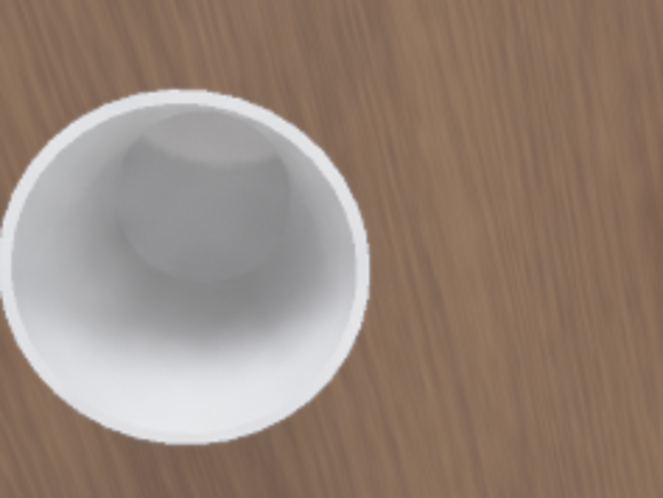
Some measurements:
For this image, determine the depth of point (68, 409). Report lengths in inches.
I'd say 13.3 inches.
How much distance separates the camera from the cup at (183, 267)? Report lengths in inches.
The camera is 12.7 inches from the cup at (183, 267).
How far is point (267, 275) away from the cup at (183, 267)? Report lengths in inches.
About 1.2 inches, straight-line.
